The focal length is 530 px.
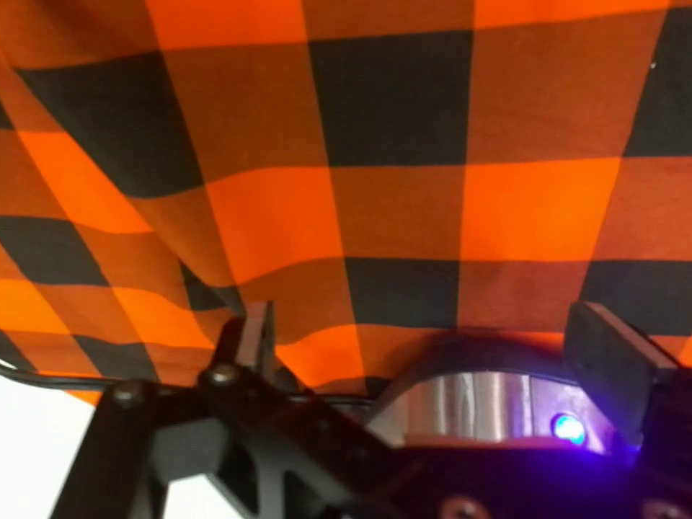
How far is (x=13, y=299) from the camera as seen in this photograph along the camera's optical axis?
0.816ft

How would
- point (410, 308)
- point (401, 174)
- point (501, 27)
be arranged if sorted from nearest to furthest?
1. point (501, 27)
2. point (401, 174)
3. point (410, 308)

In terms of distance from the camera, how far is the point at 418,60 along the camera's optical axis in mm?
131

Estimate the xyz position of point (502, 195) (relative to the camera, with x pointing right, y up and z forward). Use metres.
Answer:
(0.046, 0.019, 0.157)

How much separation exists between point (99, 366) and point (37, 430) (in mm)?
148

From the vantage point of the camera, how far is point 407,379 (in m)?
0.22

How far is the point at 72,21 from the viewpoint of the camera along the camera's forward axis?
0.13 metres

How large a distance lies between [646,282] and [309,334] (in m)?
0.12

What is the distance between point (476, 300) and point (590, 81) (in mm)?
86

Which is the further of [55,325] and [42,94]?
[55,325]

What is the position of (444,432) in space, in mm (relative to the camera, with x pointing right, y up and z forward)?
(38, -67, 207)

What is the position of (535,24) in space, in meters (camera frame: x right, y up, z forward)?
(0.042, 0.053, 0.121)

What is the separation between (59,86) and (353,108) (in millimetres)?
77

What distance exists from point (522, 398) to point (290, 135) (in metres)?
0.13

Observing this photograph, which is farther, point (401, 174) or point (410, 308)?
point (410, 308)

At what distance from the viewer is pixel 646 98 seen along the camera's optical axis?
130 millimetres

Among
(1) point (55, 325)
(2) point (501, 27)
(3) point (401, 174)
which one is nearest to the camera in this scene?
(2) point (501, 27)

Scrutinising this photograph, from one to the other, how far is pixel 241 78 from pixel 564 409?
0.16m

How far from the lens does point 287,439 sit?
8.9cm

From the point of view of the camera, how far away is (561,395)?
0.651ft

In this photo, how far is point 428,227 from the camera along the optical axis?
0.559 ft

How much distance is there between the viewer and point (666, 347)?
0.19 metres

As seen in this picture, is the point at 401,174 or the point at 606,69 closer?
the point at 606,69
